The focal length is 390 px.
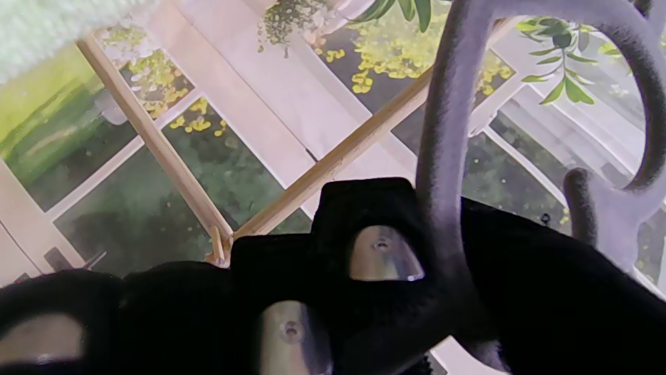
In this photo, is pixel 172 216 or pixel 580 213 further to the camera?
pixel 172 216

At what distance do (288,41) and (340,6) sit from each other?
78 mm

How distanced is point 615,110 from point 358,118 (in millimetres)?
328

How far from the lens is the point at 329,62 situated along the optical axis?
0.451 m

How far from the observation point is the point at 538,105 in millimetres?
494

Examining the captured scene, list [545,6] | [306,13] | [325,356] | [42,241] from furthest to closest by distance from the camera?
1. [306,13]
2. [42,241]
3. [545,6]
4. [325,356]

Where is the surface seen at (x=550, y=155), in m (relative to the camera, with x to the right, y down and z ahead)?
(0.248, -0.036, 0.481)

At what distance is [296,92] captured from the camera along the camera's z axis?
436 millimetres

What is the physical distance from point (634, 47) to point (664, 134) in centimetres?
3.0

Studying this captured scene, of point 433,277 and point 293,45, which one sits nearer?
point 433,277

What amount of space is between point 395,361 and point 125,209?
15.40 inches

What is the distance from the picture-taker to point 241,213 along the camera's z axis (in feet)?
1.303

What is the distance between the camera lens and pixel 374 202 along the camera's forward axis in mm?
101

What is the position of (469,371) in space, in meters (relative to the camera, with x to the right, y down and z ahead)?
(0.142, 0.194, 0.423)

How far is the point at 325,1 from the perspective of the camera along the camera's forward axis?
18.32 inches

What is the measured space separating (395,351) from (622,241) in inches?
3.38

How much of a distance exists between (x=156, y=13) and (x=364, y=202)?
0.444m

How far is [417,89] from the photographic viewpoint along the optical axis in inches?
10.20

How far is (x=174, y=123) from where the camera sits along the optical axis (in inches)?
16.11

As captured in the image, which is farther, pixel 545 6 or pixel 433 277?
pixel 545 6

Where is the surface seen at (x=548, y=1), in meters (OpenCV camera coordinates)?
(0.059, -0.051, 0.115)

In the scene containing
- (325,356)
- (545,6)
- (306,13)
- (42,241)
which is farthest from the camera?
(306,13)

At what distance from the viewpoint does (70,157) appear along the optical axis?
39.4cm
